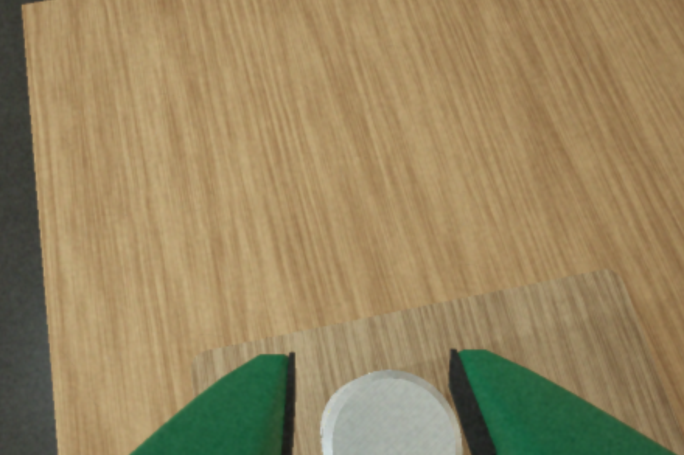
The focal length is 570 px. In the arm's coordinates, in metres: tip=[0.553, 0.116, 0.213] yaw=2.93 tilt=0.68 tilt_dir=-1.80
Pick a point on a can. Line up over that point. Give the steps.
Can: pixel (390, 446)
Where the gripper would land if it went straight down: (331, 389)
Offset right in the picture ~ 0.024 m
Offset up in the picture ~ -0.027 m
Picture right, in the arm's axes = (cos(yaw), sin(yaw)) = (cos(2.93), sin(2.93)) = (-0.978, 0.210)
Picture up, in the arm's axes = (-sin(yaw), cos(yaw)) = (-0.210, -0.978)
Move = offset right * picture right + offset up * picture up = 0.024 * (-0.978, 0.210) + (-0.027) * (-0.210, -0.978) = (-0.018, 0.031) m
Target = tip + move = (0.553, 0.116) + (-0.018, 0.031) = (0.535, 0.147) m
Distance to move = sqrt((-0.018)**2 + 0.031**2) = 0.036 m
Lined up before the move (within 0.02 m)? 0.036 >= 0.02, so no
